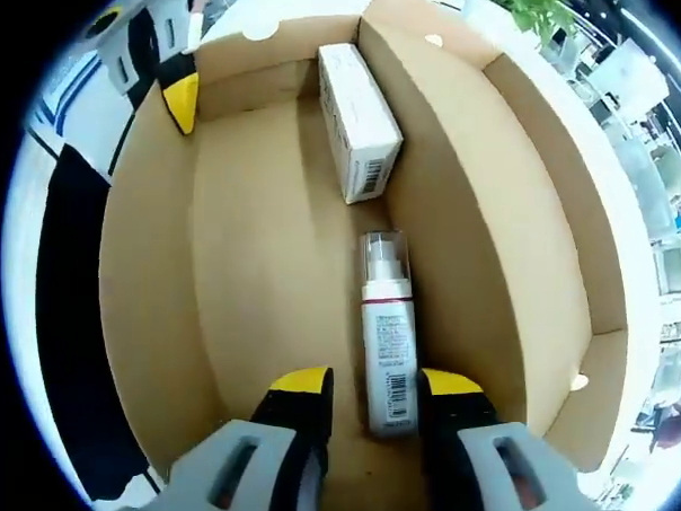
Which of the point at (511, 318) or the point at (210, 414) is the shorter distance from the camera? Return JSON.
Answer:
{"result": "point at (511, 318)"}
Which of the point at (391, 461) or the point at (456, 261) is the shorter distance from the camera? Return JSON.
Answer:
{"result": "point at (456, 261)"}
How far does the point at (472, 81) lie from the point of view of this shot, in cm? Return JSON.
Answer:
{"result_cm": 13.2}
